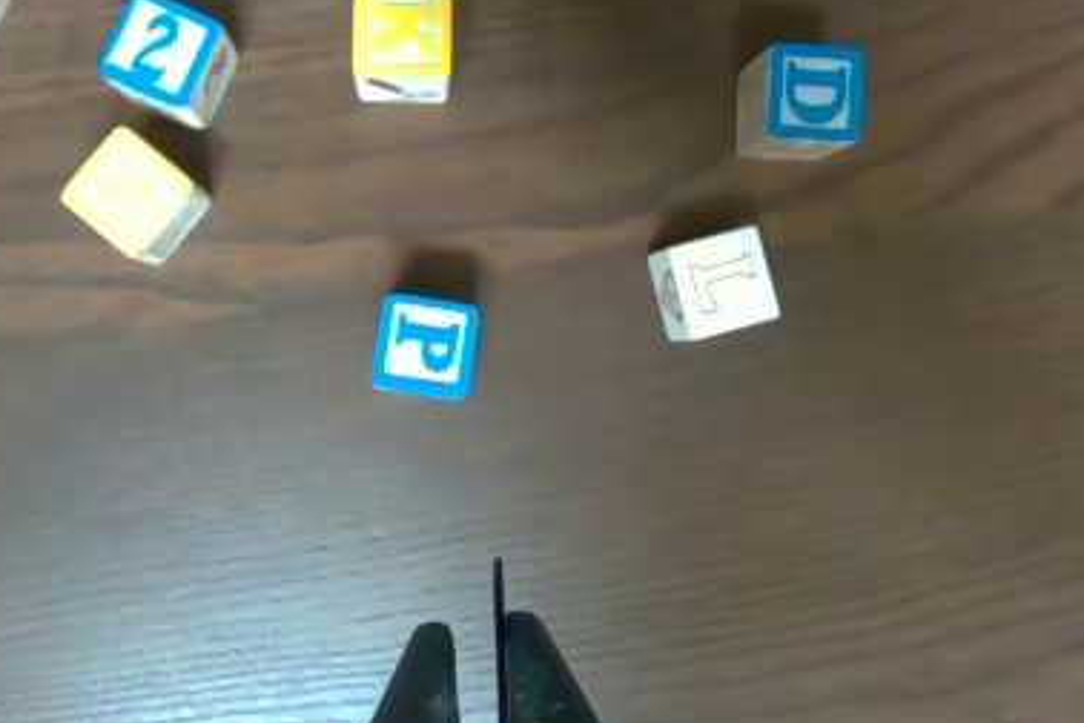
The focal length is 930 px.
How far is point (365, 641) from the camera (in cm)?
32.0
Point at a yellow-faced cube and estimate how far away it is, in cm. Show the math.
Position in the image: (397, 58)
Opposite edges: (354, 41), (451, 41)
Apparent span = 451 - 354 = 97 px
Actual span ≈ 3.0 cm
Depth = focal length × actual span / apparent span = 930 × 3.0 / 97 = 28.8 cm
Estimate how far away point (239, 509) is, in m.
0.32
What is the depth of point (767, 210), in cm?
32.7
